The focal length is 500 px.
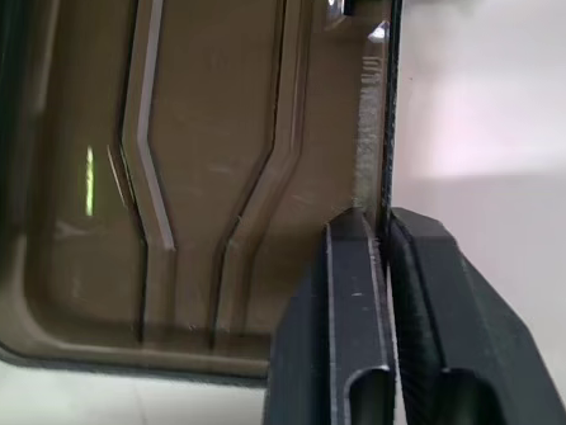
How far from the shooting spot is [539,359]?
0.06m

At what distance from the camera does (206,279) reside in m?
0.10

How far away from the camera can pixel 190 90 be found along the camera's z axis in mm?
104

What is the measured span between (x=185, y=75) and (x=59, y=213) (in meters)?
0.04

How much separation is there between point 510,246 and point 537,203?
12 millimetres

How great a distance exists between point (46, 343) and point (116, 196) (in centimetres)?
3.1

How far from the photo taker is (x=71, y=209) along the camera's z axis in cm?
10.4

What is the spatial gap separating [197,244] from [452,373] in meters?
0.06

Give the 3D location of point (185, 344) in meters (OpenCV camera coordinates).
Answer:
(-0.019, 0.026, 0.100)

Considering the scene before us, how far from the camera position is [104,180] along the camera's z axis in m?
0.10

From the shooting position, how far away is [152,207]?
102 millimetres

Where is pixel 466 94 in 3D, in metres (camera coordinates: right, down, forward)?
(0.043, -0.028, 0.115)

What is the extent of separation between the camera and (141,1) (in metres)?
0.11

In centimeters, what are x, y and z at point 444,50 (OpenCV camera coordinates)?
(3.9, -3.9, 11.6)

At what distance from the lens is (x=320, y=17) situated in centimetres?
10.8

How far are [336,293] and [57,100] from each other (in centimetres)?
7.7

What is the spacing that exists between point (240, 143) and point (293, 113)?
0.042ft

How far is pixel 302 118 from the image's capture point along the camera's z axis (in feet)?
0.34
